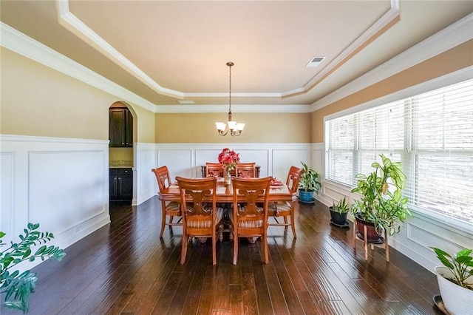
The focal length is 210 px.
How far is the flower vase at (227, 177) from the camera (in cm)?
342.6
